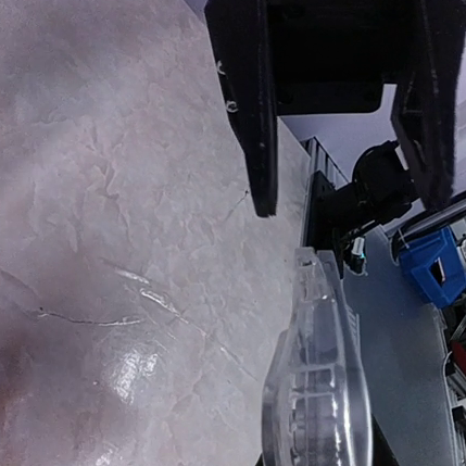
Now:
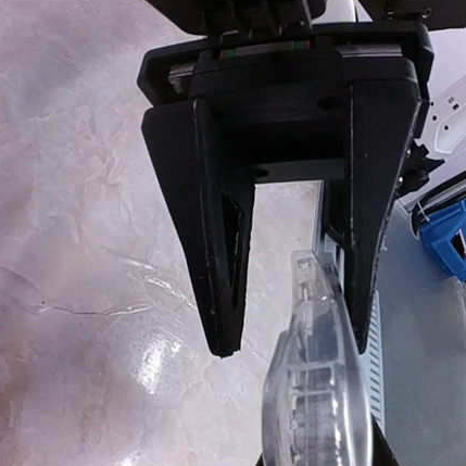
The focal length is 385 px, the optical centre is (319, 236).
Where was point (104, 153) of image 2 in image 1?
[104, 164]
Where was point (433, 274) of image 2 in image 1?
[411, 300]
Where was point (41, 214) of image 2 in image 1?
[42, 220]
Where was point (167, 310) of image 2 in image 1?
[160, 323]
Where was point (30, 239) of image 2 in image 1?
[31, 244]
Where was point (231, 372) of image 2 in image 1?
[219, 386]
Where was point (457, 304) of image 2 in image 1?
[434, 330]
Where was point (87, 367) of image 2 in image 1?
[82, 376]
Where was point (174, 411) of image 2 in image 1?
[165, 422]
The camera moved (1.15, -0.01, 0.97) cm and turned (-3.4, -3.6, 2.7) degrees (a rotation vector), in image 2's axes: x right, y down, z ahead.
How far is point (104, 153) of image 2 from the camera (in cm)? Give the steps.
In image 1: (104, 164)
Lens distortion: too large to triangulate
Depth by eye ≈ 23.9 cm
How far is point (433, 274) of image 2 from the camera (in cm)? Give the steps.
In image 1: (411, 300)
Lens distortion: small
With the camera's turn undone = (411, 300) rotated by (3.4, 3.6, -2.7) degrees = (439, 273)
Parallax in x = 439 - 433 = 6 px, too small to triangulate
Depth by eye ≈ 76.8 cm
